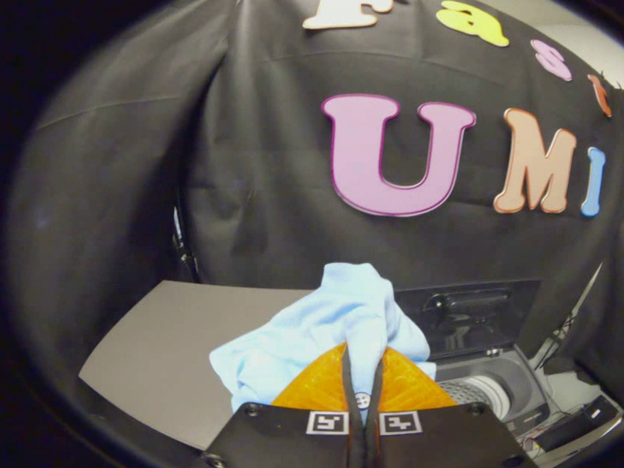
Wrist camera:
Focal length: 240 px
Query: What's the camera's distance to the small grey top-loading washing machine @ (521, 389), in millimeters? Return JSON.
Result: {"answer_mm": 275}
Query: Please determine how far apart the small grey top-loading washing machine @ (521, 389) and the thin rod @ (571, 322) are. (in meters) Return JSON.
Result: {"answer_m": 1.022}
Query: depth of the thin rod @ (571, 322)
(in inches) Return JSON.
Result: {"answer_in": 26.1}
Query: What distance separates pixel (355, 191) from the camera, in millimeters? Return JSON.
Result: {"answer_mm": 526}
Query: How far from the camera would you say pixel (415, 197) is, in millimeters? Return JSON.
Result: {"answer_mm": 502}
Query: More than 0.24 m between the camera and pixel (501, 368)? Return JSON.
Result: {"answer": true}
